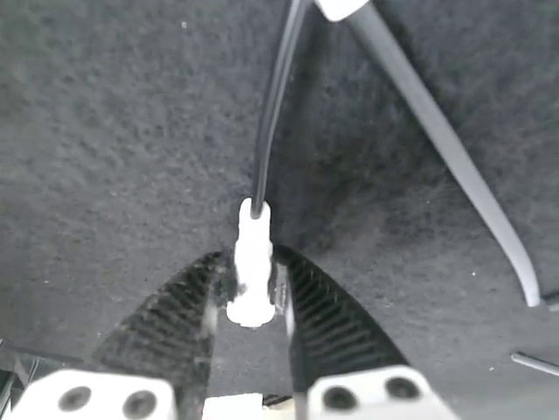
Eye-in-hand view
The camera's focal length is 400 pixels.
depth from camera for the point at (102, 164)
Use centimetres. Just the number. 9.8
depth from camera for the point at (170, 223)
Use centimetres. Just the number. 11.4
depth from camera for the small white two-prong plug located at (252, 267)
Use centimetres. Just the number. 11.4
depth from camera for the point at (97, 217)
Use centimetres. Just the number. 11.3
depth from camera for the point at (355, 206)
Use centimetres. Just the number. 10.5
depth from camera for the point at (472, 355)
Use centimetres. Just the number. 17.7
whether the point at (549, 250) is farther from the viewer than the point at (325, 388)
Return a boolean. True
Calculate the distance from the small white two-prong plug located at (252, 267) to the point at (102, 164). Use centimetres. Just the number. 4.8
